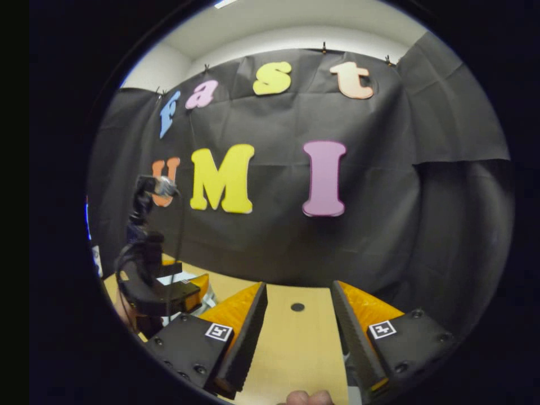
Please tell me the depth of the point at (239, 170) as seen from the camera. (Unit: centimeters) 74.8 cm
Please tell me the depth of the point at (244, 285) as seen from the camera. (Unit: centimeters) 77.5 cm
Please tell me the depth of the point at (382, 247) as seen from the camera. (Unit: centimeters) 62.9 cm
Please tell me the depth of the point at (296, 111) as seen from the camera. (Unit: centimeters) 66.0 cm
